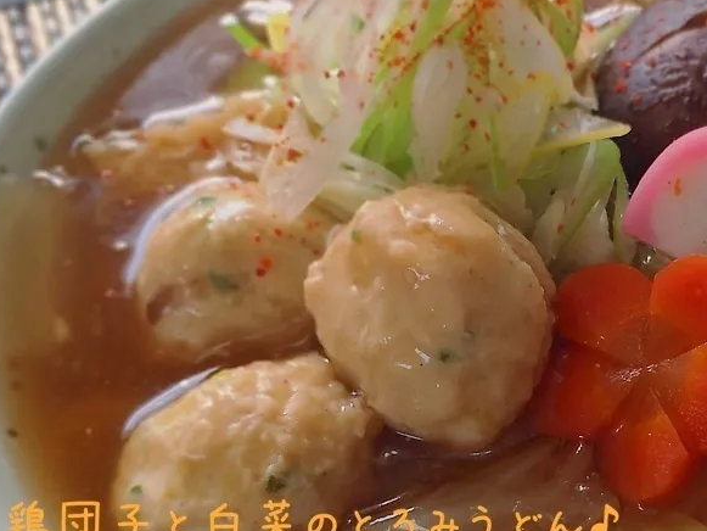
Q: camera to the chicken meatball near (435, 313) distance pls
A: 23.7cm
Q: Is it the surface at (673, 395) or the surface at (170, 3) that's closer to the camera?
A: The surface at (673, 395)
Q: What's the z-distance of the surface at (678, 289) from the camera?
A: 25.2cm
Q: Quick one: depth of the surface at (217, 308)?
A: 26.3cm
